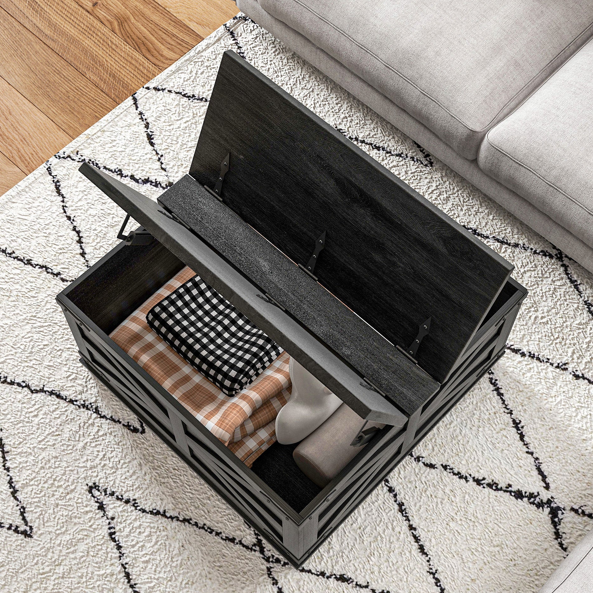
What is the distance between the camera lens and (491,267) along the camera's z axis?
1280 millimetres

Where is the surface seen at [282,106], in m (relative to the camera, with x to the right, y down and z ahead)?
(-0.03, -0.37, 1.46)

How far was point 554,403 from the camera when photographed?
1889 mm

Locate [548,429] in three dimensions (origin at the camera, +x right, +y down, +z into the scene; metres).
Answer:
(0.62, 0.33, 1.86)

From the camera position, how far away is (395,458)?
175cm

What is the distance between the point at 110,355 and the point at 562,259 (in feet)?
4.14

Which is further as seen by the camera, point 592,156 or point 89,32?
point 89,32

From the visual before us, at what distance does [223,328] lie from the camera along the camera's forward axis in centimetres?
172

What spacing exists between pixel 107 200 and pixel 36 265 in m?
0.28

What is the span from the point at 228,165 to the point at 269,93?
0.18 m

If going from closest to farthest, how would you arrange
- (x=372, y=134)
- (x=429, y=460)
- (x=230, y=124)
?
(x=230, y=124), (x=429, y=460), (x=372, y=134)

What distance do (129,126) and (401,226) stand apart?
1.23 m

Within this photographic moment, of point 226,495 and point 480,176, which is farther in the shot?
point 480,176

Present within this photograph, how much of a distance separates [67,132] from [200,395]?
111cm

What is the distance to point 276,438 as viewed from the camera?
5.42 ft

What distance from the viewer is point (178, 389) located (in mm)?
1666

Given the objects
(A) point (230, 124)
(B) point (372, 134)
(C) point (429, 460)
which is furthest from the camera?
(B) point (372, 134)

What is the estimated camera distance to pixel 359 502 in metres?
1.72

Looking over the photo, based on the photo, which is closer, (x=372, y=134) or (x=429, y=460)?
(x=429, y=460)

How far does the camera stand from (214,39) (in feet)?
8.09

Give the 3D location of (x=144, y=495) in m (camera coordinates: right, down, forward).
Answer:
(-0.36, 0.47, 1.77)

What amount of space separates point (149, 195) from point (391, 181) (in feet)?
3.31

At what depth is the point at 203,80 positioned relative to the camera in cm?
239
